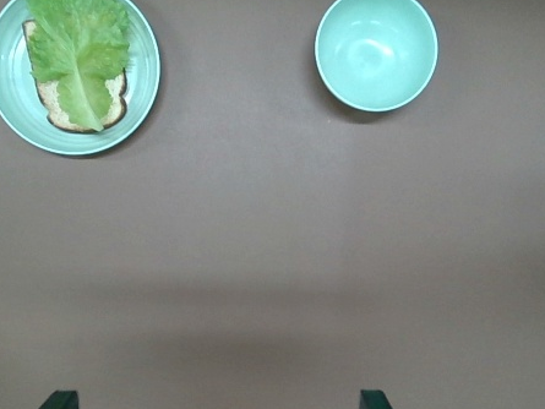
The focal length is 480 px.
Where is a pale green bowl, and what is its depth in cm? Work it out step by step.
Location: (375, 44)
Opposite edges: (315, 48), (437, 48)
Apparent span = 437 − 315 = 122 px
Real span ≈ 13.6 cm
Distance = focal length × real span ÷ apparent span = 480 × 13.6 ÷ 122 = 53.5 cm
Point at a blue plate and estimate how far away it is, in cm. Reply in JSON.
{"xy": [7, 66], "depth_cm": 54.6}
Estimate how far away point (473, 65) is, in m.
0.570
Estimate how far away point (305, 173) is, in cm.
57.3
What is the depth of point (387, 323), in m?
0.586
